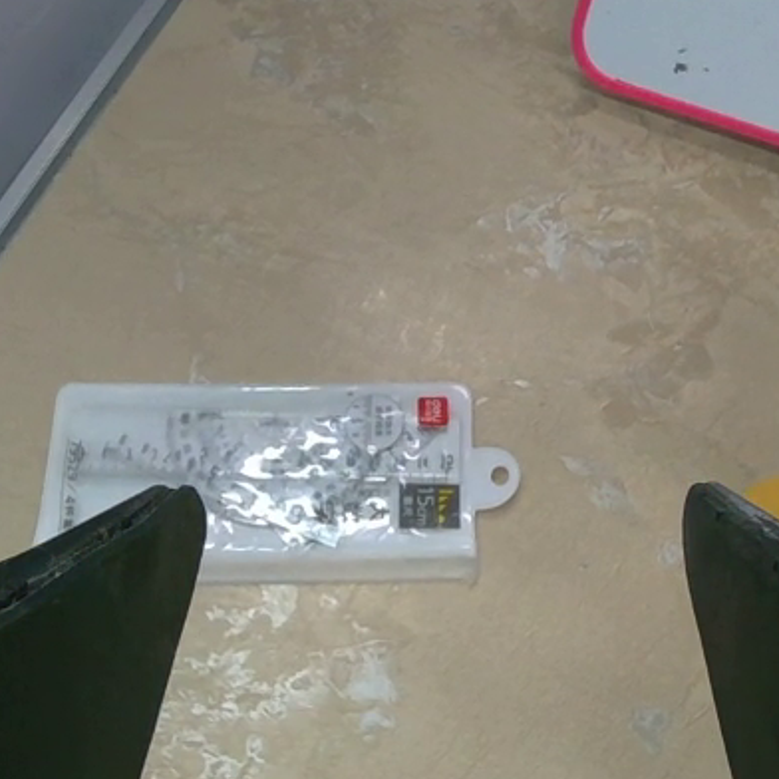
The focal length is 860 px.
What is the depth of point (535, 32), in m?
0.433
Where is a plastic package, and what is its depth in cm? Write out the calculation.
Position in the image: (338, 471)
Endpoints: (46, 482), (517, 482)
Apparent span = 517 - 46 = 471 px
Physical span ≈ 19.2 cm
Distance from the camera = focal length × physical span / apparent span = 860 × 19.2 / 471 = 35.1 cm
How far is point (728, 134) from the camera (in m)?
0.419
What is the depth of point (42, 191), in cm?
40.2
